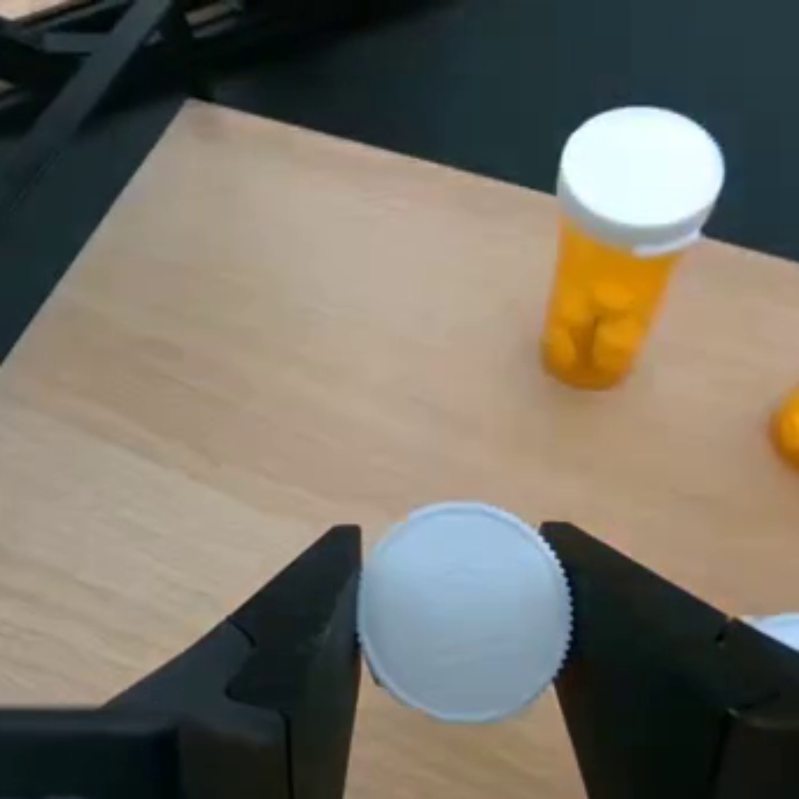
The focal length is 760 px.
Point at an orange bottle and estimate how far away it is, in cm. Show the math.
Pixel: (467, 609)
Endpoints: (464, 504), (464, 720)
Size in pixels = 720 - 504 = 216 px
Physical size ≈ 2.5 cm
Depth = focal length · physical size / size in pixels = 760 · 2.5 / 216 = 8.8 cm
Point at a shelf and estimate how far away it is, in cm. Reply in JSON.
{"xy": [208, 420], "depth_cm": 18.2}
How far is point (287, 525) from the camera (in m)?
0.169
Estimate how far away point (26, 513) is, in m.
0.176
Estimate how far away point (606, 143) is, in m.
0.128
